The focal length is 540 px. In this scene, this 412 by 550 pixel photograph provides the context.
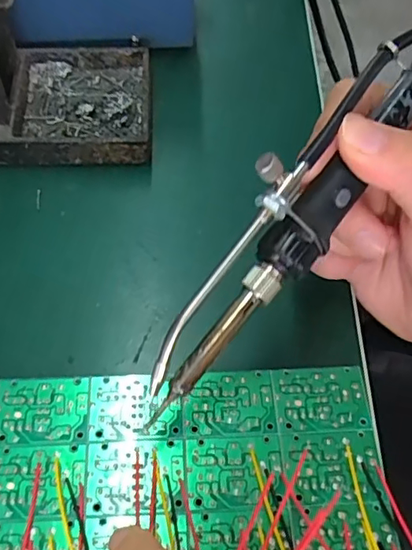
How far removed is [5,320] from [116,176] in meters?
0.096

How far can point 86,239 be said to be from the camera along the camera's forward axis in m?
0.261

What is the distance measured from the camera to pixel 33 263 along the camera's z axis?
249 mm

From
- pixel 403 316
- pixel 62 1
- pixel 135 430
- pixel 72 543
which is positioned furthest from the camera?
pixel 62 1

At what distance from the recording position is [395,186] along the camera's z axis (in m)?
0.187

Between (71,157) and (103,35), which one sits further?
(103,35)

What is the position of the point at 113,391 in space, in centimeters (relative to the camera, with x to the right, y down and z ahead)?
(-3.5, 4.5, 20.4)

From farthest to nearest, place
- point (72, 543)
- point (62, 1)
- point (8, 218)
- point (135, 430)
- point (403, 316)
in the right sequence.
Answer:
point (62, 1) → point (8, 218) → point (403, 316) → point (135, 430) → point (72, 543)

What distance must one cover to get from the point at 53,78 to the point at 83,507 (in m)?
0.234

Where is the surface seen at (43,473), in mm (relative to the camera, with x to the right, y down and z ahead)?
(-57, 70, 185)

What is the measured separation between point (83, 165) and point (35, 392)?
13.0 centimetres

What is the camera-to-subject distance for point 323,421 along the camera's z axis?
0.658ft

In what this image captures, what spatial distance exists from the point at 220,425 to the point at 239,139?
192 mm

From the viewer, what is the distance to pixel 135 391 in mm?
204

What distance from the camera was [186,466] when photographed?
190 millimetres

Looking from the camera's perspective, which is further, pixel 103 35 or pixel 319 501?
pixel 103 35

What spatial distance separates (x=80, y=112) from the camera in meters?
0.295

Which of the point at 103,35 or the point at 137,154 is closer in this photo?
the point at 137,154

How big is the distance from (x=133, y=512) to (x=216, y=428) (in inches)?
1.63

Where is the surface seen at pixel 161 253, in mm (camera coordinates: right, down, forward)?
(-22, -10, 257)

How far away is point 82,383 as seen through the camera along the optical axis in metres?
0.205

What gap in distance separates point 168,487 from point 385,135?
0.140 m

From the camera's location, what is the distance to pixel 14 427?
0.636ft
